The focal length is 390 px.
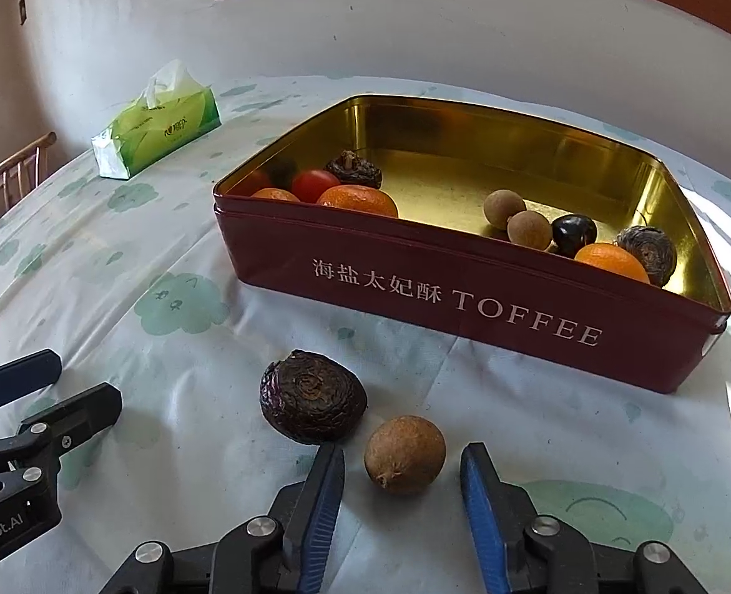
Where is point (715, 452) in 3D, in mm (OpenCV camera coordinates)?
(150, 60, 103)

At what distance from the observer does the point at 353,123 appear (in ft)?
0.929

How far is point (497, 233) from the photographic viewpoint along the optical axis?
0.212 m

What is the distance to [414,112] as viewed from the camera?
0.271 metres

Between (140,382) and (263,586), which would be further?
(140,382)

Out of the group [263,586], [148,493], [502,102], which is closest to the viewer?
[263,586]

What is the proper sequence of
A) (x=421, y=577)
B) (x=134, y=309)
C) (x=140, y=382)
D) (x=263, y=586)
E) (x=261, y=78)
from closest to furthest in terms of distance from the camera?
(x=263, y=586) < (x=421, y=577) < (x=140, y=382) < (x=134, y=309) < (x=261, y=78)

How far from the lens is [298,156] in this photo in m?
0.232

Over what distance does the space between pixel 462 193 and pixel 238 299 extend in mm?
158

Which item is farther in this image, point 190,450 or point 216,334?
point 216,334

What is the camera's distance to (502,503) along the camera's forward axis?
7.7cm

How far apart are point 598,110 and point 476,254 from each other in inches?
21.66

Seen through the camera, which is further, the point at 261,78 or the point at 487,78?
the point at 261,78

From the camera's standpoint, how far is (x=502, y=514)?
0.072 m

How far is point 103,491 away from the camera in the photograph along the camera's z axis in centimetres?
11.5

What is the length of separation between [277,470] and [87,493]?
9.0 cm

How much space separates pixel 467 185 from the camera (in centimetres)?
25.5

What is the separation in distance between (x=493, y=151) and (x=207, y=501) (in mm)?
283

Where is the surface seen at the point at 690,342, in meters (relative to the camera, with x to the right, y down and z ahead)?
(0.124, 0.012, 0.108)

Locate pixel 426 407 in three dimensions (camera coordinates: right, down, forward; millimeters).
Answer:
(22, 40, 135)

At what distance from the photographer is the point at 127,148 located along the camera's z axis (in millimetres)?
321

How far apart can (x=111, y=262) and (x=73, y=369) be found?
0.093 metres
